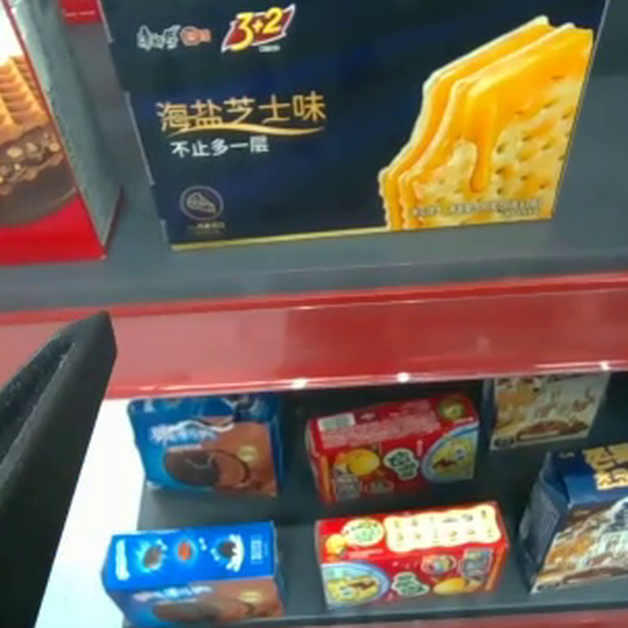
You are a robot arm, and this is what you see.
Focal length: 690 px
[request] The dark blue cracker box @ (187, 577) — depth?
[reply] Approx. 0.491m
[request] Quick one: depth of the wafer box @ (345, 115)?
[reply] Approx. 0.226m
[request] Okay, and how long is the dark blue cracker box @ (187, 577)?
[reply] Approx. 0.124m
